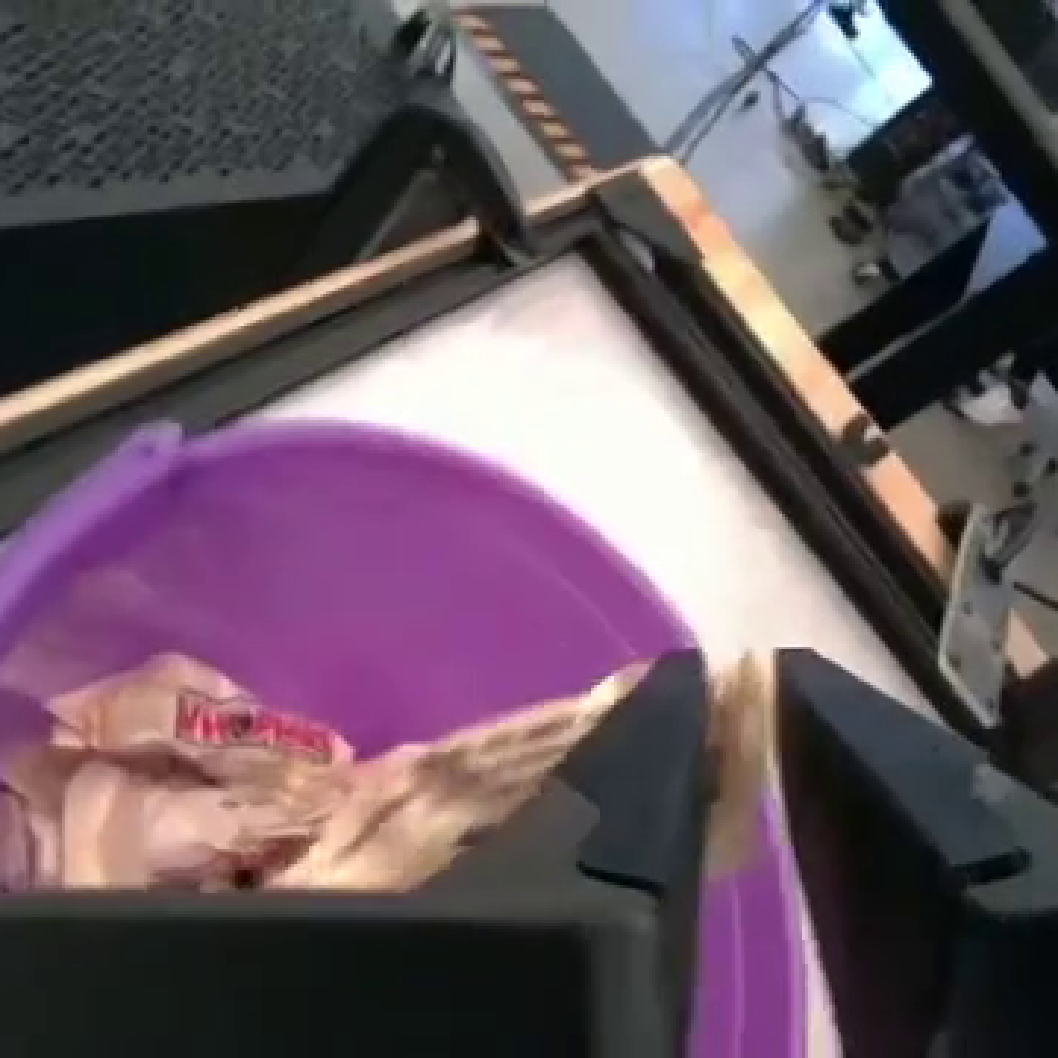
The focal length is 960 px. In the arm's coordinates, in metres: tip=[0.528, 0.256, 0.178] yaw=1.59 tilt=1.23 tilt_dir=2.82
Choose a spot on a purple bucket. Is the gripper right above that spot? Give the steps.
Purple bucket: pixel (327, 556)
Spot straight below the gripper: (146, 1026)
Offset right in the picture: about -0.022 m (as if seen from straight overhead; perspective puts the point's pixel right of the landing spot)
Offset up in the picture: about 0.062 m
Picture right, in the arm's axes = (cos(yaw), sin(yaw)) = (cos(1.59), sin(1.59)) = (-0.019, 1.000)
Picture up, in the arm's axes = (-sin(yaw), cos(yaw)) = (-1.000, -0.019)
Move = offset right * picture right + offset up * picture up = -0.022 * (-0.019, 1.000) + 0.062 * (-1.000, -0.019) = (-0.062, -0.023) m
Goal = tip + move = (0.528, 0.256) + (-0.062, -0.023) = (0.466, 0.233) m
Length of the move = sqrt((-0.062)^2 + (-0.023)^2) = 0.066 m
Lined up (within 0.02 m)? 0.066 >= 0.02, so no
